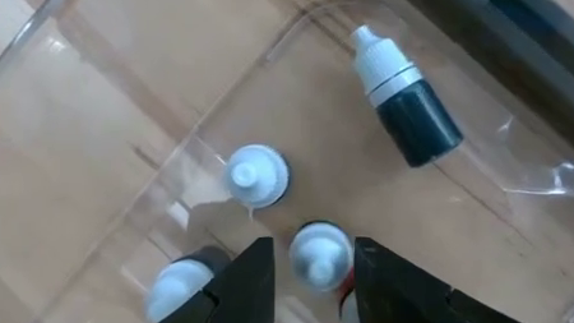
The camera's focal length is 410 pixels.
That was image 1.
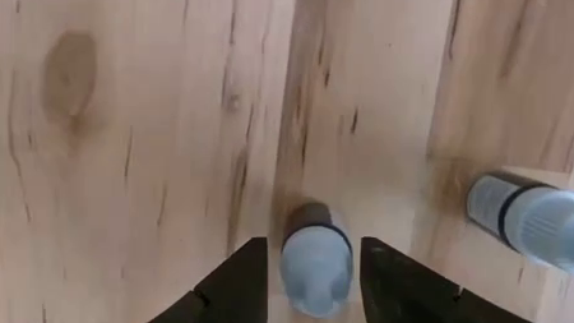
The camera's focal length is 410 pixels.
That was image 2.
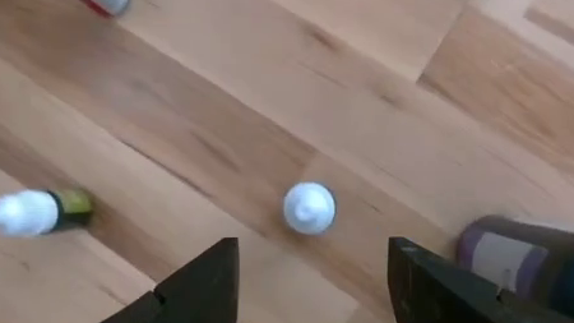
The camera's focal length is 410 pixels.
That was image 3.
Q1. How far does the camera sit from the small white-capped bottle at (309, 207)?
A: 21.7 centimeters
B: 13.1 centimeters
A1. B

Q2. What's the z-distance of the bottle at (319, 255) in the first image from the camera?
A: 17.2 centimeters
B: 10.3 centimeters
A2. B

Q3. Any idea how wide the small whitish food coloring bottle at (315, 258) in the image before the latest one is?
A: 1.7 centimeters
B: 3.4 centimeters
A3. A

